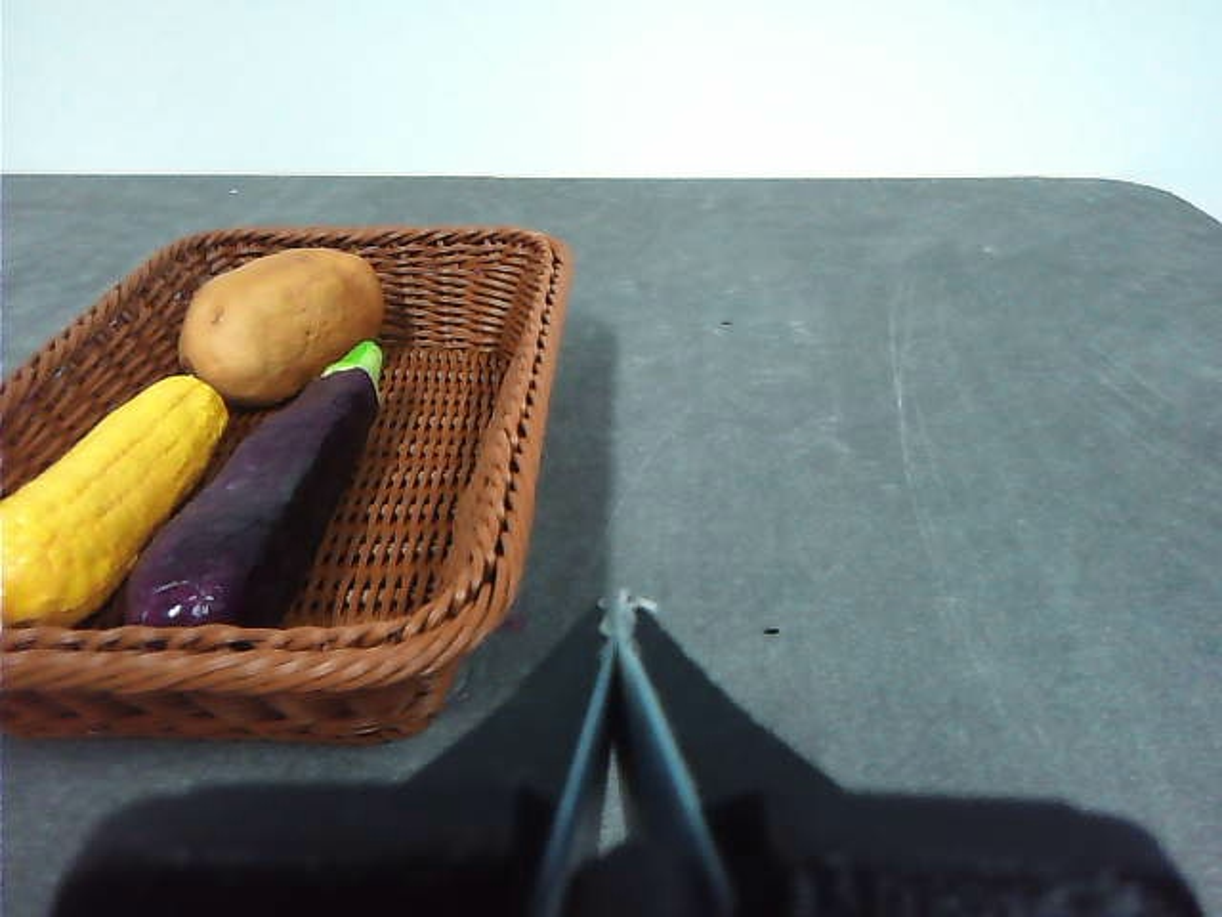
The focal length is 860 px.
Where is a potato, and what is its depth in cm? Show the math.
Location: (264, 325)
Edge pixels: (188, 369), (374, 276)
Span in the image = √((374 − 188)² + (369 − 276)²) = 208 px
Physical span ≈ 8.9 cm
Distance = focal length × physical span ÷ span in the image = 860 × 8.9 ÷ 208 = 36.8 cm
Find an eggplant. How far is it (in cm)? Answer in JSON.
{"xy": [231, 558], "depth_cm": 24.6}
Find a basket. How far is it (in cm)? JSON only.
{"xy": [422, 553], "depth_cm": 31.4}
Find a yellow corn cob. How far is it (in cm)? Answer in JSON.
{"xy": [79, 524], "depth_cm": 25.8}
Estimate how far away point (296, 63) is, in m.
0.68
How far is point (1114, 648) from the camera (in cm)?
28.8
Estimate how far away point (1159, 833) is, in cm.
23.3
